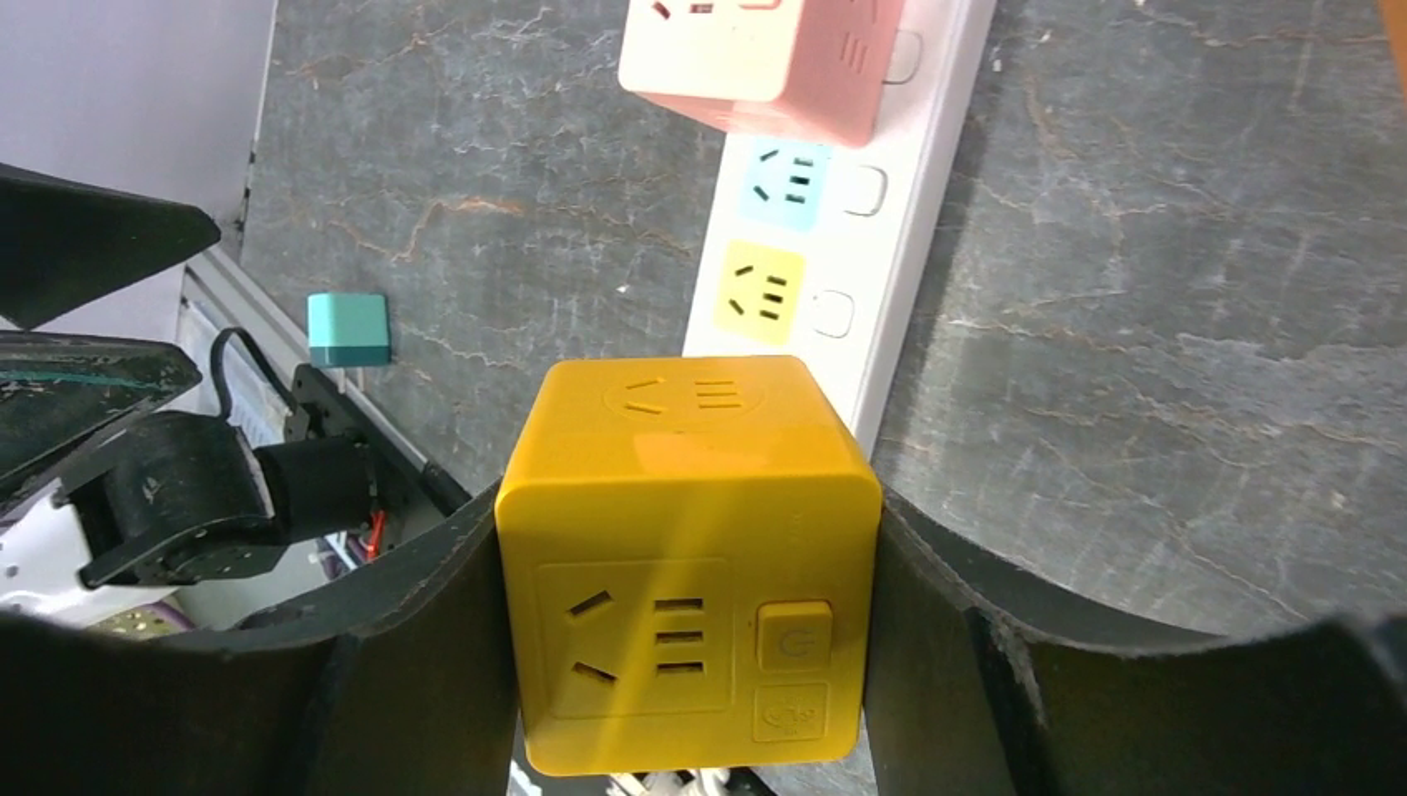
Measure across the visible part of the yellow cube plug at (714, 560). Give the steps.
Real size ≈ 5.7 cm
Edge pixels: (504, 572), (874, 552)
Size in pixels = √((874 − 504)² + (572 − 552)²) = 371 px
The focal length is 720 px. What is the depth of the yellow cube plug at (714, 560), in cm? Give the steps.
Depth = focal length × real size ÷ size in pixels = 720 × 5.7 ÷ 371 = 11.1 cm
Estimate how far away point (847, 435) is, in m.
0.122
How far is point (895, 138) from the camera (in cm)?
22.9
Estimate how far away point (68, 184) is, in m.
0.237
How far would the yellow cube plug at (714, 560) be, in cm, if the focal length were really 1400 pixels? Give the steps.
Depth = focal length × real size ÷ size in pixels = 1400 × 5.7 ÷ 371 = 21.5 cm
